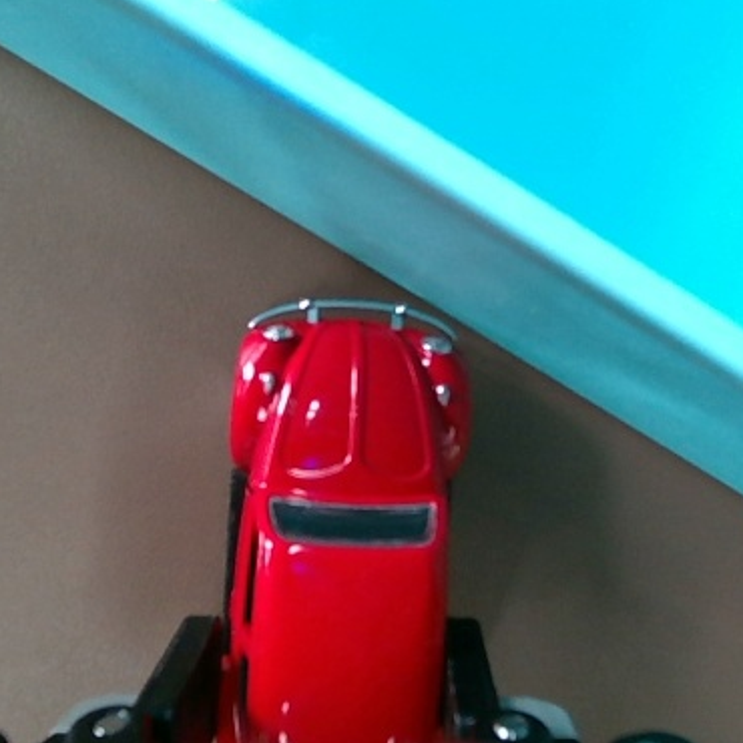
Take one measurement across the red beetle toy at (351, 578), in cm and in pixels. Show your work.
Physical span ≈ 3.9 cm
Opposite edges: (228, 573), (447, 583)
Span in the image = √((447 − 228)² + (583 − 573)²) = 219 px
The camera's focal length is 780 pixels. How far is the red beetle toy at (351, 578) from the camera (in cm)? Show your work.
Depth = focal length × physical span / span in the image = 780 × 3.9 / 219 = 13.9 cm
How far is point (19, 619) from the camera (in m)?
0.157
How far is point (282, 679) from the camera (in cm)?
13.0
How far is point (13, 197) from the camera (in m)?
0.156
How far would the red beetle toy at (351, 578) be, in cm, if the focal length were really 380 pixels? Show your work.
Depth = focal length × physical span / span in the image = 380 × 3.9 / 219 = 6.8 cm
